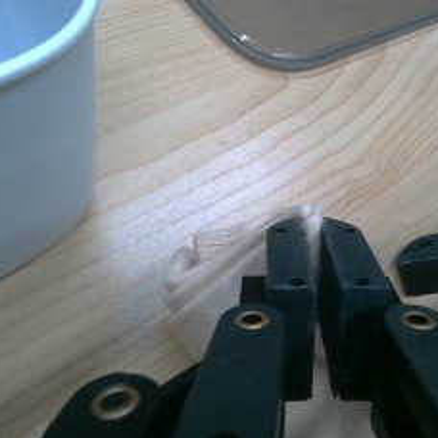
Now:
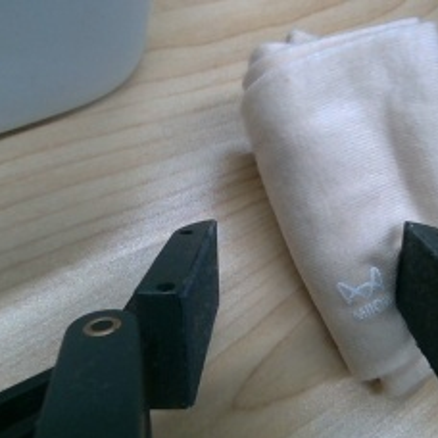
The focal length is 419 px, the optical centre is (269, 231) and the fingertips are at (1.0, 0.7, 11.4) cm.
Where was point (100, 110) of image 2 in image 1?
[60, 250]
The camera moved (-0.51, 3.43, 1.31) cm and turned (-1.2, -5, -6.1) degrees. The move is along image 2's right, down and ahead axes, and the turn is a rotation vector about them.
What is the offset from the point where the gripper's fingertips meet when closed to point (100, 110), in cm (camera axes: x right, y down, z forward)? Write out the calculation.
Same point in image 1: (60, 250)
Lens distortion: small
With the camera's turn undone = (60, 250) rotated by (1.2, 5, 6.1) degrees = (104, 221)
Shift in y = 221 − 110 = 111 px
Pixels from centre = 221 − 231 = -10 px
Depth = (focal length × move down − pixels from centre × move ahead) ÷ shift = (419 × 3.43 − (-10) × 1.31) ÷ 111 = (1437.17 − (-13.1)) ÷ 111 = 1450.27 ÷ 111 = 13.1 cm
Right of the camera = (x − centre x) × depth ÷ focal length = (100 − 269) × 13.1 ÷ 419 = -5.3 cm
Down from the camera = (y − centre y) × depth ÷ focal length = (110 − 231) × 13.1 ÷ 419 = -3.8 cm
From the fingertips = (right, down, depth) − fingertips = (-5.3, -3.8, 13.1) − (1.0, 0.7, 11.4) = (-6.3, -4.5, 1.7) cm
Between the fingers? no
